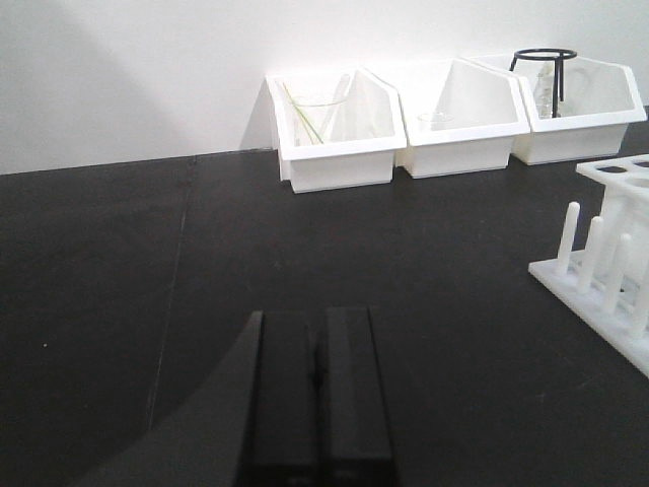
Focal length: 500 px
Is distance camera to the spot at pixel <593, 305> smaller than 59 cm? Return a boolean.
True
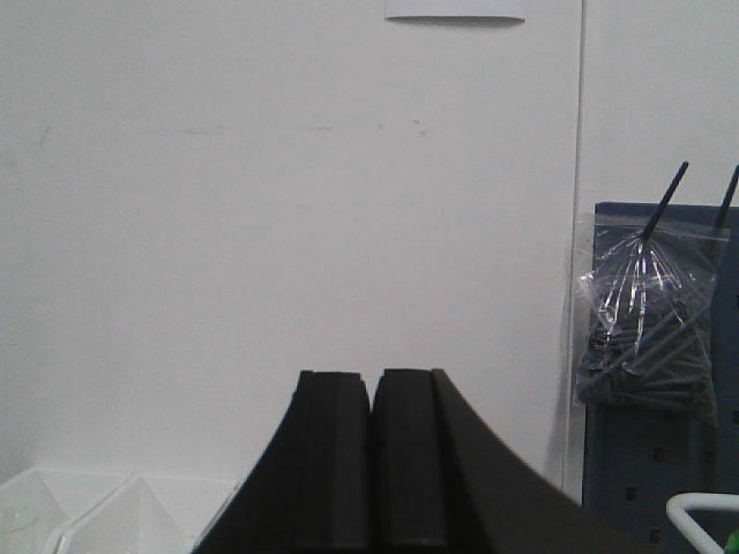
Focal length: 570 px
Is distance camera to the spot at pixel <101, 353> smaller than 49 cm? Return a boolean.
False
